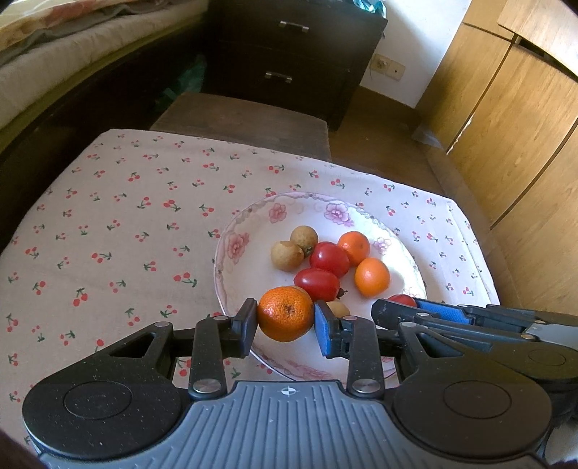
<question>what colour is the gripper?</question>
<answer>black</answer>
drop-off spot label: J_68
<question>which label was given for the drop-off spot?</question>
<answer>the drop-off spot is labelled J_68.</answer>
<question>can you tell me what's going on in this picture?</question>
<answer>a black gripper is holding a round orange fruit over a flowered plate with more small fruits or vegetables on it, set on a patterned cloth.</answer>
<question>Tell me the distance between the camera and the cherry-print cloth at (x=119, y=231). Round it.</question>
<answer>About 9 in from the camera.</answer>
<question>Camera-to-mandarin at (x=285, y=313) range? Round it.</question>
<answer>6 in from the camera.</answer>
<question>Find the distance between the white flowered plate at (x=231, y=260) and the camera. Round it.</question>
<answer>8 in.</answer>
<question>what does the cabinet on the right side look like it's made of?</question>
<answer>wood, or something wood-look</answer>
